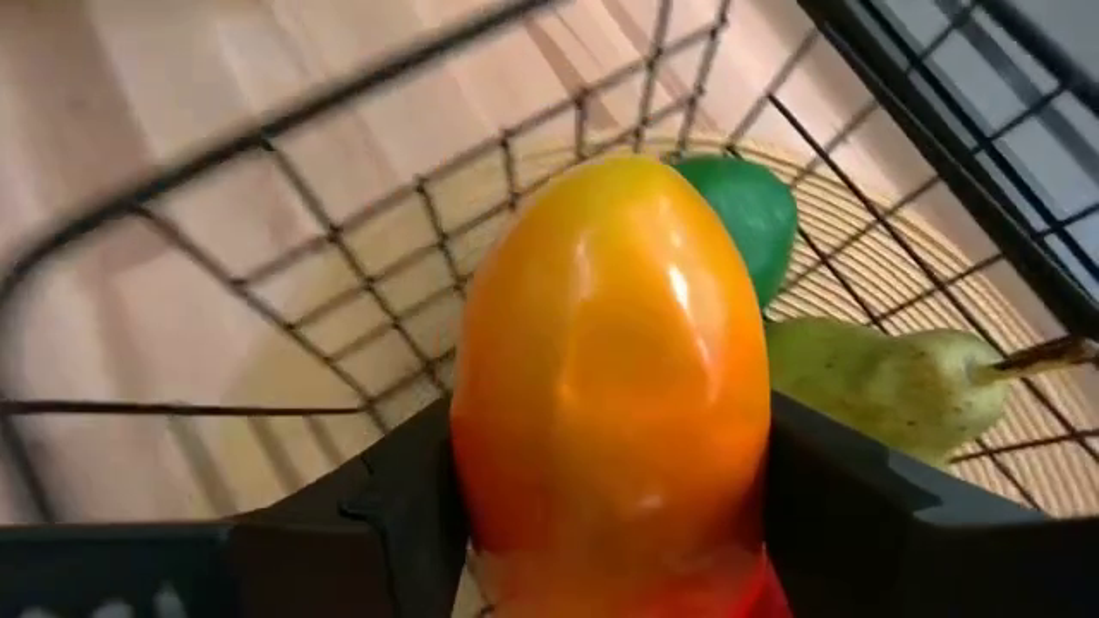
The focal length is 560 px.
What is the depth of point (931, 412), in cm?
13.7
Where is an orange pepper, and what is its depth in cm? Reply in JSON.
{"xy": [610, 363], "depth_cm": 7.0}
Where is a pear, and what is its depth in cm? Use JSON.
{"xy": [885, 387], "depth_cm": 14.4}
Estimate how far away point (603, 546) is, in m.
0.074
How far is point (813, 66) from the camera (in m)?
0.289
